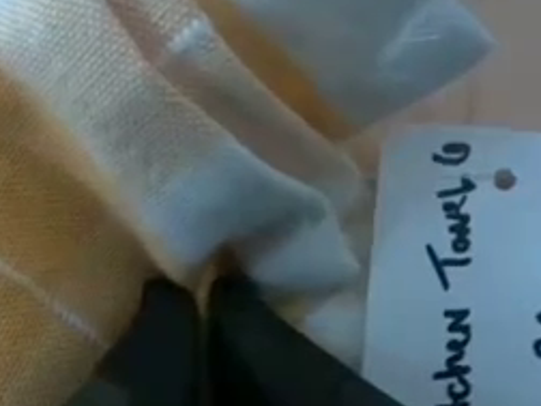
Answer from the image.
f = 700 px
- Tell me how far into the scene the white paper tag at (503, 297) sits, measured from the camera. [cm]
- Approximately 10 cm
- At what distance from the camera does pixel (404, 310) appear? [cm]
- Approximately 10 cm
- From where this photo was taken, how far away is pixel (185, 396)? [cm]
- Approximately 7 cm
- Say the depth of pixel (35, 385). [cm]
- Approximately 9 cm
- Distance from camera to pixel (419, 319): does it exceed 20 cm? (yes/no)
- No
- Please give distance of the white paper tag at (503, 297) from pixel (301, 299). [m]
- Approximately 0.03 m
